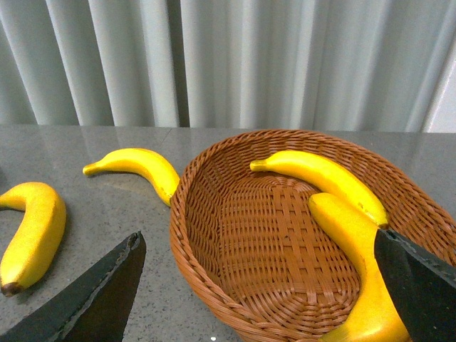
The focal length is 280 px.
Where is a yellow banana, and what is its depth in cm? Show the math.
Position in the image: (311, 167)
Endpoints: (270, 156), (382, 204)
Size in the image = √((382 − 270)² + (204 − 156)²) = 122 px
Actual size ≈ 16.1 cm
Distance from the camera = focal length × actual size ÷ size in the image = 280 × 16.1 ÷ 122 = 37.0 cm
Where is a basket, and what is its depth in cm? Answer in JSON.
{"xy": [251, 249], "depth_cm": 29.6}
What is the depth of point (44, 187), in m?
0.358
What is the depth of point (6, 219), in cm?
35.7
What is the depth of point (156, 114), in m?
0.651
